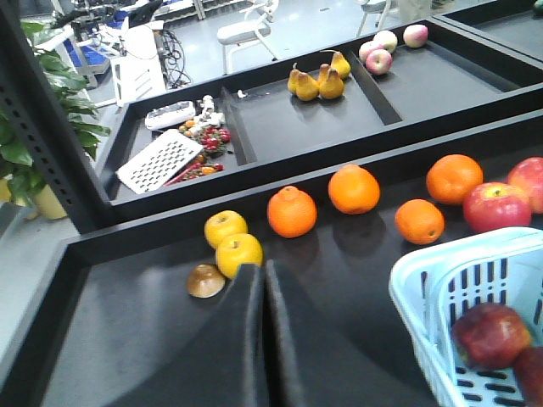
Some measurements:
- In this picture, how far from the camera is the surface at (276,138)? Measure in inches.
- 46.2 in
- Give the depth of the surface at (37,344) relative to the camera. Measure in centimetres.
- 68.0 cm
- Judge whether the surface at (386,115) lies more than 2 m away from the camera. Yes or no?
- no
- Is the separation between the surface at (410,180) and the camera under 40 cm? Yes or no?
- no
